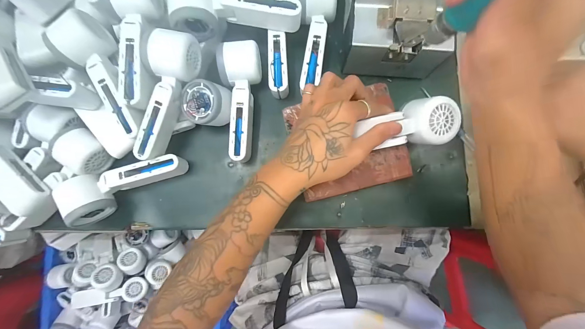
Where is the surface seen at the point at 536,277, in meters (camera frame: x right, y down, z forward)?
(0.239, 0.111, 0.249)

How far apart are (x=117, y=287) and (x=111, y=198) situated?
423mm

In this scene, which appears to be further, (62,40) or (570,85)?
(62,40)

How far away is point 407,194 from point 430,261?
215 mm

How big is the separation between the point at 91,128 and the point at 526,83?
18.18 inches

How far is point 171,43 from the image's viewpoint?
0.999 ft

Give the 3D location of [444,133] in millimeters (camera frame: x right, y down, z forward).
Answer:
(183, -38, 306)

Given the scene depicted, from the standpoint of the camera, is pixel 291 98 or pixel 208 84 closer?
pixel 208 84

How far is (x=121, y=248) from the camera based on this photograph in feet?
2.175

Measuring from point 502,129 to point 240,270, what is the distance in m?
0.277

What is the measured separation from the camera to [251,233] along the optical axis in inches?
10.39

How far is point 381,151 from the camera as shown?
32.9 centimetres

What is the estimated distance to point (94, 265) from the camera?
642 mm

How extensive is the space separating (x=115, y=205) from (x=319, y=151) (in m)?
0.309

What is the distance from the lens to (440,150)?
371mm

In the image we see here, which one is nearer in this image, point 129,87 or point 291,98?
point 129,87

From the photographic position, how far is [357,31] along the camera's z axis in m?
0.309

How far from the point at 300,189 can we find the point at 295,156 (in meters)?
0.035

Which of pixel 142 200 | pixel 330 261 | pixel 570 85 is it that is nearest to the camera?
pixel 570 85

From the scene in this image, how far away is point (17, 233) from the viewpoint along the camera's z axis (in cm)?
34.7

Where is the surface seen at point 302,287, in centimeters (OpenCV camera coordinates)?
(1.8, 22.3, 45.9)

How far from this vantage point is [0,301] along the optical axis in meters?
0.702

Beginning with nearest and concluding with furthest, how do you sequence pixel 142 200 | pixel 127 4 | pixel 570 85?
1. pixel 570 85
2. pixel 127 4
3. pixel 142 200
